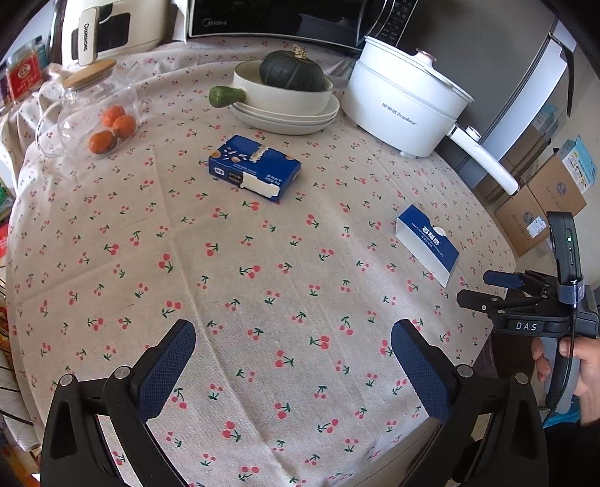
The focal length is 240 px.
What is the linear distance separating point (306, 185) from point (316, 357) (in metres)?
0.19

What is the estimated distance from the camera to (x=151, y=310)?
15.9cm

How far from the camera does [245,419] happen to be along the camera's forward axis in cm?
13.6

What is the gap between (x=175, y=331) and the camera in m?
0.09

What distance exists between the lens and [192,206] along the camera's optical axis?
0.718 feet

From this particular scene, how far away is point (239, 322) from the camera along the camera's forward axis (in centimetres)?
17.7

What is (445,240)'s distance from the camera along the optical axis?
251 mm

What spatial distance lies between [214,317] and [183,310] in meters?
0.03

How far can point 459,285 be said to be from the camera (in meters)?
0.25

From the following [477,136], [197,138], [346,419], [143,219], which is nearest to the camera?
[346,419]

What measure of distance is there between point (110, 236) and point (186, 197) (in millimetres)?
92

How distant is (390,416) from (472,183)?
1.963 ft

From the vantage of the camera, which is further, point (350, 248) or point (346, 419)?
point (350, 248)

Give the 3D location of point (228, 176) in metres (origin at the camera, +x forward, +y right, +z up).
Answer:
(0.240, -0.077, 0.073)

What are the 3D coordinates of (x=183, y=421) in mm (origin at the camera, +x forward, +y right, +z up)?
(122, -87, -132)

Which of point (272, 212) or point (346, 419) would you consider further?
point (272, 212)

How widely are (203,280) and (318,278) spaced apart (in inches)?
4.06

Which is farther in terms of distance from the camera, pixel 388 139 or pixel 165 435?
pixel 388 139

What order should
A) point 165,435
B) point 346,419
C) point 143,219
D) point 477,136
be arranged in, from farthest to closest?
point 477,136 > point 143,219 > point 346,419 > point 165,435

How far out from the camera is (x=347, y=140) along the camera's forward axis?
0.35 metres

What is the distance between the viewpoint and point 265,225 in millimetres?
230

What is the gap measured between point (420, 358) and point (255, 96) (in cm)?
31.3

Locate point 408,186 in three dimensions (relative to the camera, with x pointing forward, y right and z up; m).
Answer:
(0.332, 0.169, 0.090)
